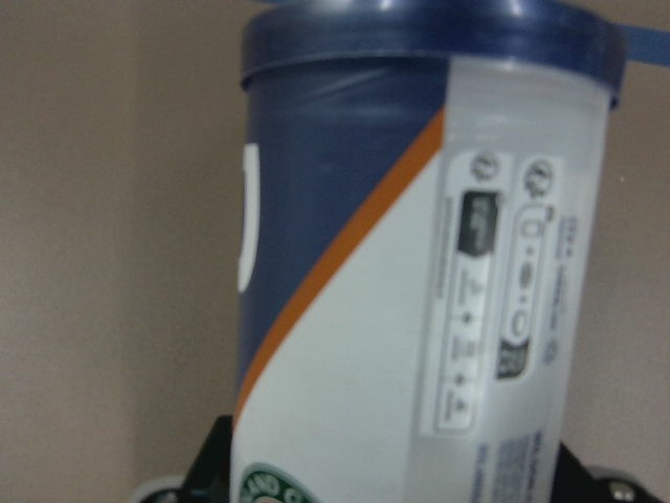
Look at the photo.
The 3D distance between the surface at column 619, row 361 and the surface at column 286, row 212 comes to 13 centimetres.
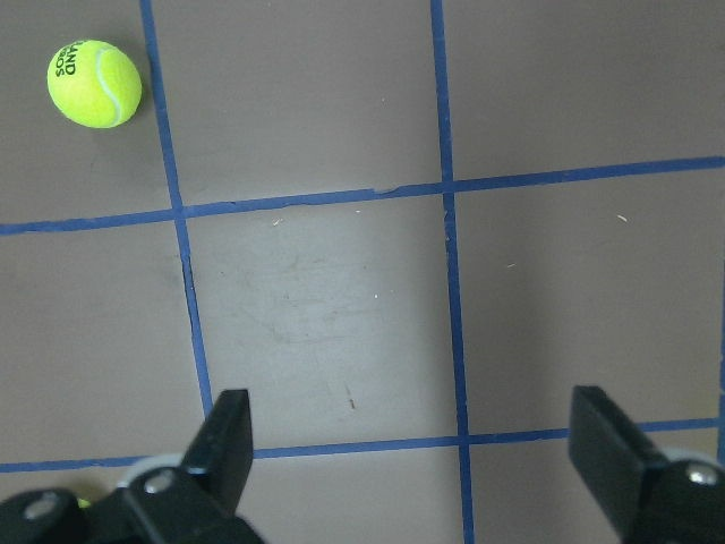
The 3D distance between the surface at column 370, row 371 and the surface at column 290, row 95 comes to 25 centimetres.
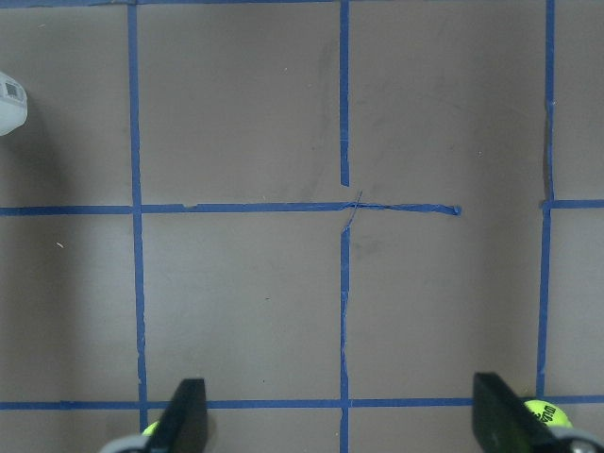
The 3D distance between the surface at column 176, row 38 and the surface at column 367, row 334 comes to 41 centimetres.
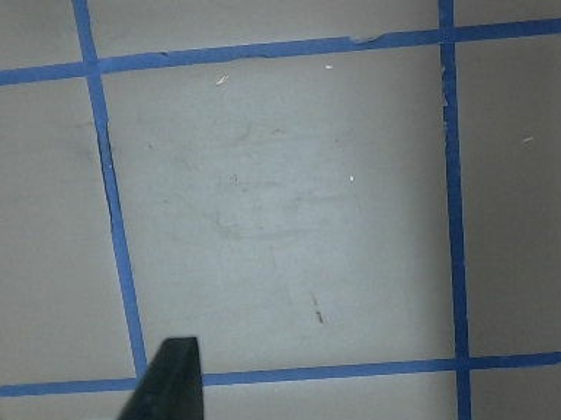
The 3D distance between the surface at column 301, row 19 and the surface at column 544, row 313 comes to 27 centimetres.
